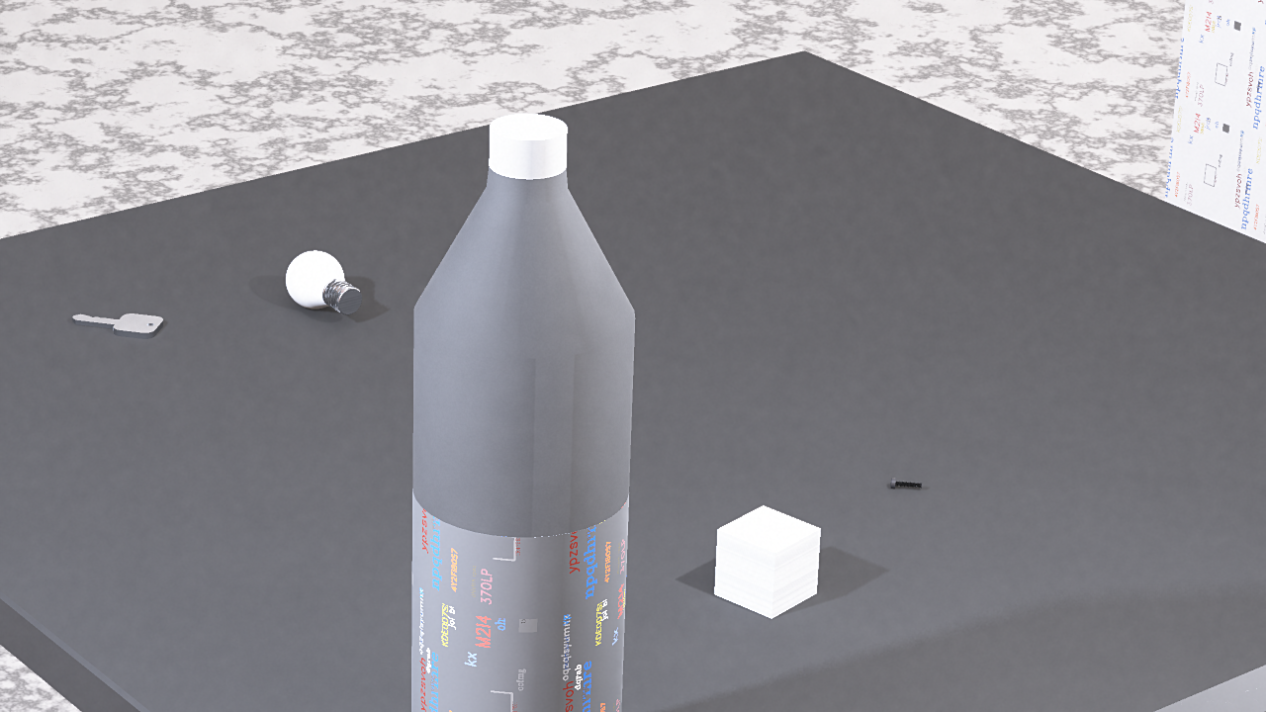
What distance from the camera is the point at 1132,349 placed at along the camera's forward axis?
1886 millimetres

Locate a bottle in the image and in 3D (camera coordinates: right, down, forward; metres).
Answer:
(521,449), at (-0.043, 0.036, 1.296)

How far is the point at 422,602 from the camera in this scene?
1.35 m

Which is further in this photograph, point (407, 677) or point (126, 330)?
point (126, 330)

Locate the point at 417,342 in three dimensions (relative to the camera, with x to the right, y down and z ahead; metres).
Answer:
(-0.085, -0.005, 1.310)

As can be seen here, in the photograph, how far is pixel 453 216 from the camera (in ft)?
6.69

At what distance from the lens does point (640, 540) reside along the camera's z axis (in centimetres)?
165.1

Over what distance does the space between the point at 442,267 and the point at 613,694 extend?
19.8 centimetres

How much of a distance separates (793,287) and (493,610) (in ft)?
2.17

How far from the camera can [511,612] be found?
1.32 meters

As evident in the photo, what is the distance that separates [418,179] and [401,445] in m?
0.39

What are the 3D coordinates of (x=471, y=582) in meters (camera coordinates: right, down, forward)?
(-0.064, 0.090, 1.324)

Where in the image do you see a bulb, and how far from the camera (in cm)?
(321, 284), 187.7 cm

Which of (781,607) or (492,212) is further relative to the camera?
(781,607)

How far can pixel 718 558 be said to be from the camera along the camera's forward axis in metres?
1.59

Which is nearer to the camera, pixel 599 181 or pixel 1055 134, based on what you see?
pixel 599 181

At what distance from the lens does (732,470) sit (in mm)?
1727

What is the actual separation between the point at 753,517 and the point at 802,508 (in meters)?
0.09

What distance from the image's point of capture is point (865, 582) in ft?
5.31
